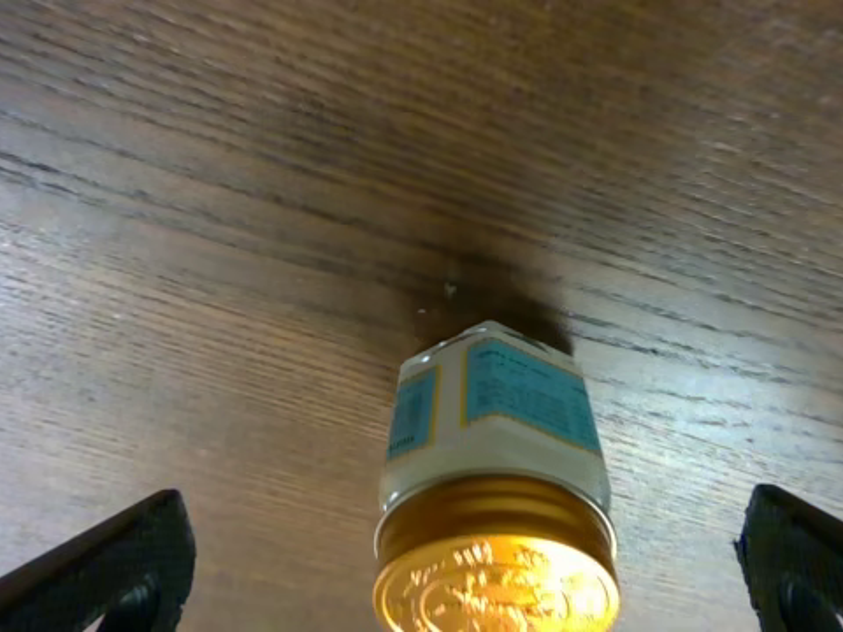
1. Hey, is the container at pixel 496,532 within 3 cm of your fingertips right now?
Yes
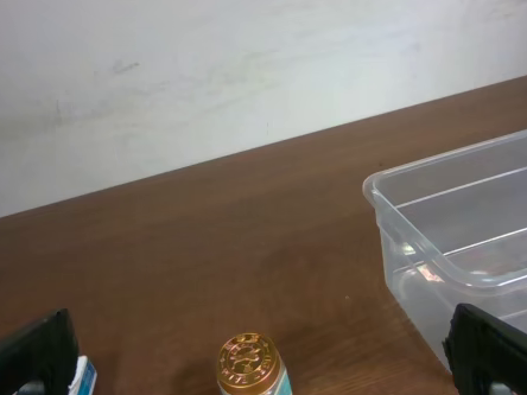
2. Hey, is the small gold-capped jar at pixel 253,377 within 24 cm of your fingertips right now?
Yes
